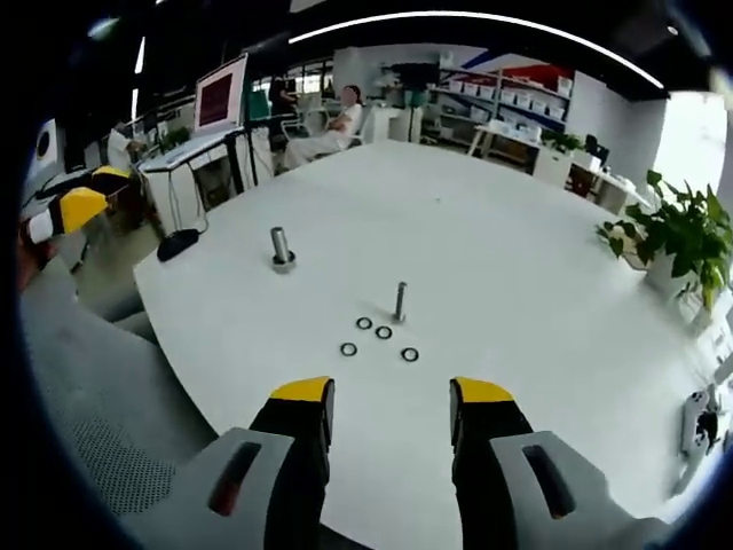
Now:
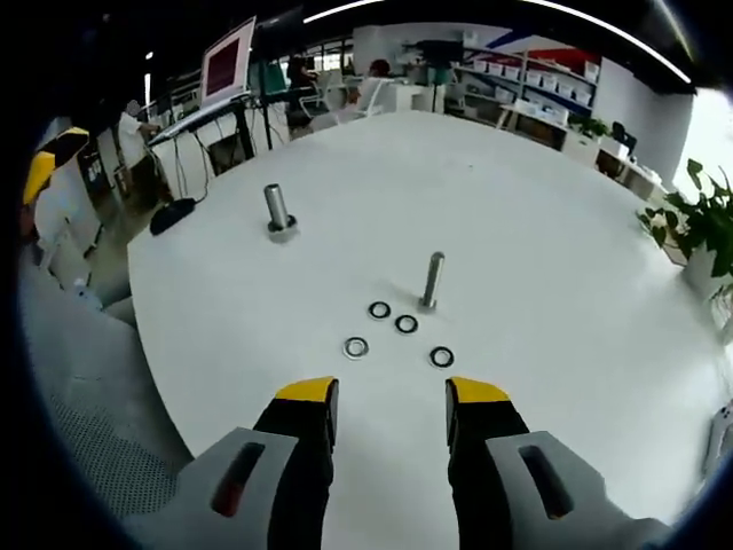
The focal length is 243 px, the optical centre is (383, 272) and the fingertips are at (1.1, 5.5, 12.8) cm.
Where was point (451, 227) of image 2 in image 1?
[428, 253]
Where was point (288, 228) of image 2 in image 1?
[289, 262]
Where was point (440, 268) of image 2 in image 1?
[405, 293]
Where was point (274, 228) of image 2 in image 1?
[277, 261]
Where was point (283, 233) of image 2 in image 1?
[285, 266]
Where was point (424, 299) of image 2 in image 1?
[396, 314]
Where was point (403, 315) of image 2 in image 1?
[381, 326]
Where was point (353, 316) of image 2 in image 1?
[344, 328]
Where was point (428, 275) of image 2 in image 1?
[398, 297]
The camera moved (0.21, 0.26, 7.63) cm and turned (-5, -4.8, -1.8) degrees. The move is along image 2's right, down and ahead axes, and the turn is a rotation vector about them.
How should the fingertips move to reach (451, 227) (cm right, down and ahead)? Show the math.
Same point in image 1: (428, 253)
Lens distortion: too large to triangulate
Depth ≈ 27.9 cm
Right of the camera ≈ 8.1 cm
Down from the camera ≈ -5.4 cm
Offset = (right, down, depth) − fingertips = (8.1, -5.4, 27.9) − (1.1, 5.5, 12.8) = (7.0, -10.9, 15.1) cm
Is that point where the fingertips would close? no
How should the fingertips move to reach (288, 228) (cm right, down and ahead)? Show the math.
Same point in image 1: (289, 262)
Lens distortion: small
Corrected for the turn = (289, 262) rotated by (5, 4.8, 1.8) degrees = (312, 239)
Disparity in x = 312 − 288 = 24 px
Pixels from centre = 312 − 383 = -71 px
Depth = (focal length × move right − pixels from centre × move ahead) ÷ disparity = (243 × 0.21 − (-71) × 7.63) ÷ 24 = (51.03 − (-541.73)) ÷ 24 = 592.76 ÷ 24 = 24.7 cm
Right of the camera ≈ -10.5 cm
Down from the camera ≈ -4.8 cm
Offset = (right, down, depth) − fingertips = (-10.5, -4.8, 24.7) − (1.1, 5.5, 12.8) = (-11.6, -10.3, 11.9) cm
Is that point where the fingertips would close? no
